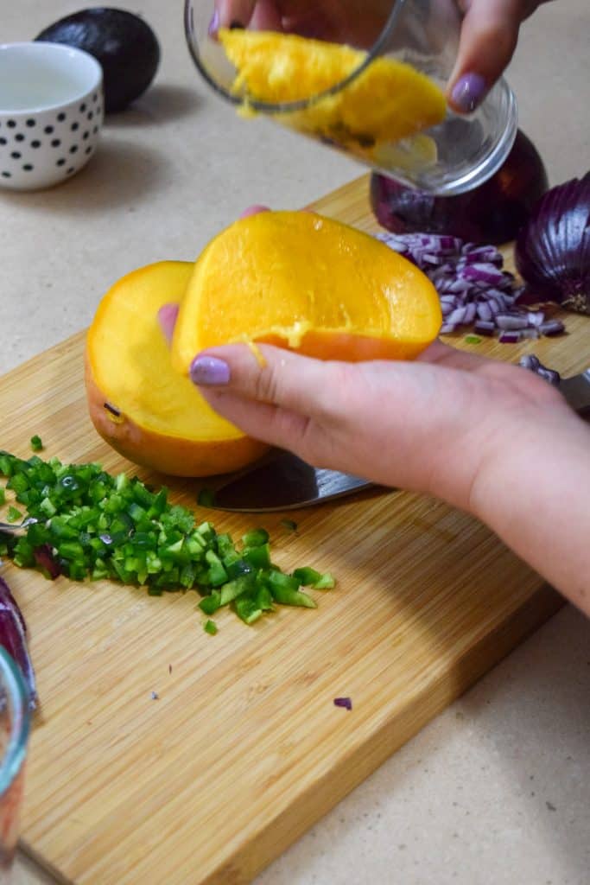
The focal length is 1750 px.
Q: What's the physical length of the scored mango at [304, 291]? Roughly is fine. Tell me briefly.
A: At its longest, the scored mango at [304, 291] measures roughly 10 centimetres.
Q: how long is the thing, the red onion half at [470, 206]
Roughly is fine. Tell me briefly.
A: Judging from the image, the red onion half at [470, 206] is about 9 centimetres long.
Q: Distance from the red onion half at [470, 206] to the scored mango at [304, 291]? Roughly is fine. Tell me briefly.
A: From the scored mango at [304, 291] to the red onion half at [470, 206] it is 20 centimetres.
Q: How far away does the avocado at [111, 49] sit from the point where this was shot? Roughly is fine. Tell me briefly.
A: The avocado at [111, 49] appears at a camera distance of 99 centimetres.
